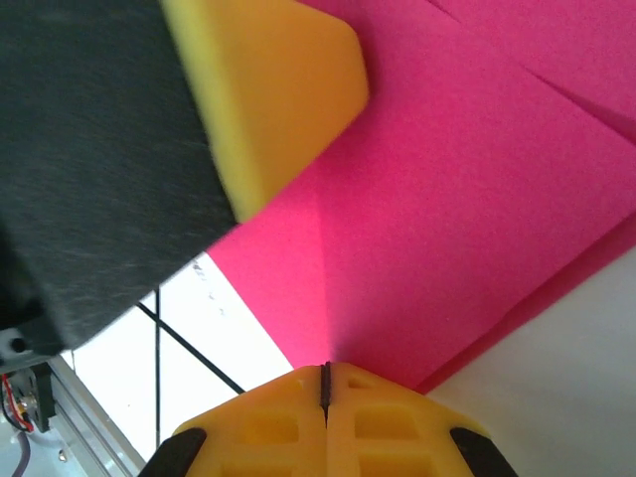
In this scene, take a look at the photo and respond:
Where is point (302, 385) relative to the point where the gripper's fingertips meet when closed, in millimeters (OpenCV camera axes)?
(-5, -5, -13)

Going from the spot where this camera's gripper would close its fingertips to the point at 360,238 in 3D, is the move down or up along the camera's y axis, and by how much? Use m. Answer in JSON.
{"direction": "up", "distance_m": 0.035}

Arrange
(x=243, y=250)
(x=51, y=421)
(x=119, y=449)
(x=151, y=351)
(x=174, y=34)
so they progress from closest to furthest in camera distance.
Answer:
(x=174, y=34) < (x=243, y=250) < (x=151, y=351) < (x=119, y=449) < (x=51, y=421)

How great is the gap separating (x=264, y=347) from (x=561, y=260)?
0.087 metres

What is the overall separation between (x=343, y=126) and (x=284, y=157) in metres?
0.017

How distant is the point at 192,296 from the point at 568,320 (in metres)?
0.118

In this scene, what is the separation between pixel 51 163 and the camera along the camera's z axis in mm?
51

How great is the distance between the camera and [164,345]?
0.547ft

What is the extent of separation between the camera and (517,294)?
0.072 m

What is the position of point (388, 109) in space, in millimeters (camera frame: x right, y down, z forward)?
(14, -27, 80)

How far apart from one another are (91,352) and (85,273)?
20.5 centimetres

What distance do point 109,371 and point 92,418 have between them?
0.204 ft

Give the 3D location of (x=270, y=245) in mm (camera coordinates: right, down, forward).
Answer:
(-13, 1, 111)

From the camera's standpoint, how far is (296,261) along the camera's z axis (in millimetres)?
106

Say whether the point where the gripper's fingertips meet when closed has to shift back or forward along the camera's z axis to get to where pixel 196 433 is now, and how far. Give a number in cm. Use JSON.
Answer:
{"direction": "back", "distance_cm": 3.1}

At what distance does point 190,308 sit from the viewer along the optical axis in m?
0.146

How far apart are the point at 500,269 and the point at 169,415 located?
16.5 cm

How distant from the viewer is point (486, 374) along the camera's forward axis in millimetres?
79

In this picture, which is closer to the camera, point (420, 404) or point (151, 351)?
point (420, 404)

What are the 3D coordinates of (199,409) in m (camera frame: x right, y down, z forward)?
(-0.048, 0.068, 0.159)

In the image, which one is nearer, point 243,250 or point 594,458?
point 594,458

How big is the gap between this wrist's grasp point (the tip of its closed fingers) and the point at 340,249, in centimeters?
3.3

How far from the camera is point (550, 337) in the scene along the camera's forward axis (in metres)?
0.070

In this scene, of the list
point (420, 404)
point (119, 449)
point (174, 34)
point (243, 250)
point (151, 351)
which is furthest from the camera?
point (119, 449)

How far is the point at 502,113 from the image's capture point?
0.220 feet

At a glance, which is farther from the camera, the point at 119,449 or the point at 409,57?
the point at 119,449

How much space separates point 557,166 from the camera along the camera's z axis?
0.209 feet
